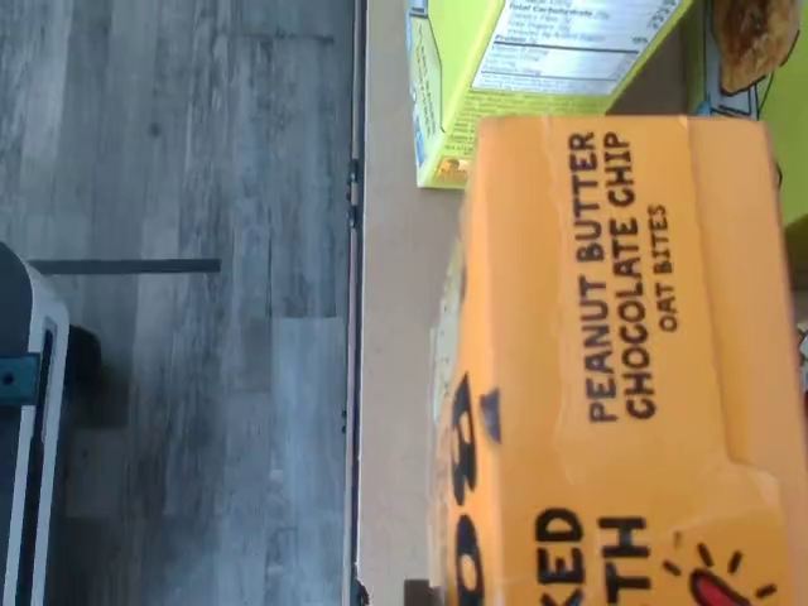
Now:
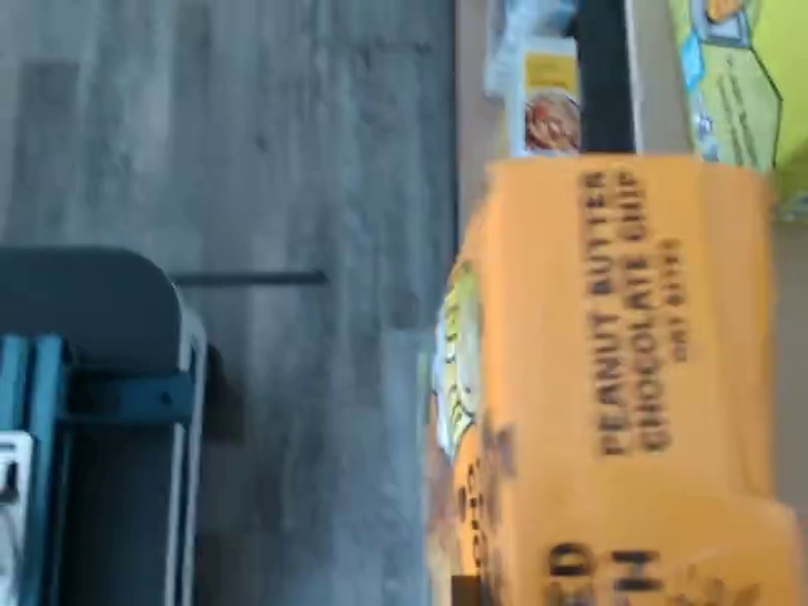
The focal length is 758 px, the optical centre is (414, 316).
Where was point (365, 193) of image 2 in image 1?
[261, 181]
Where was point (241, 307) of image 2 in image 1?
[129, 293]
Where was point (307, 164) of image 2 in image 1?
[202, 151]
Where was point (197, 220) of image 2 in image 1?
[88, 205]
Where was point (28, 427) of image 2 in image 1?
out of view
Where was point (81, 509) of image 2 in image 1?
out of view
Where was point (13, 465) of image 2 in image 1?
out of view
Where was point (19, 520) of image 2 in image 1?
out of view
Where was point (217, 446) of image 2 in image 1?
[97, 431]
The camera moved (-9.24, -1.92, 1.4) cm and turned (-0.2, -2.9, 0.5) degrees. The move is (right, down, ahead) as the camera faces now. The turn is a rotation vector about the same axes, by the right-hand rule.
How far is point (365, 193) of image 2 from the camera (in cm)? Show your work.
In image 1: (261, 181)
Lens distortion: small
Corrected for the turn = (261, 181) rotated by (0.2, 2.9, -0.5) degrees = (299, 181)
Shift in x = 299 - 365 = -66 px
Pixels from centre = 299 - 414 = -115 px
Depth = (focal length · move right - pixels from centre · move ahead) / shift = (758 · (-9.24) - (-115) · 1.4) / (-66) = (-7003.92 - (-161)) / (-66) = -6842.92 / (-66) = 103.7 cm
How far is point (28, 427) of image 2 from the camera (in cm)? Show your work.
In image 1: out of view, so can't triangulate
Estimated depth ≈ 57.7 cm
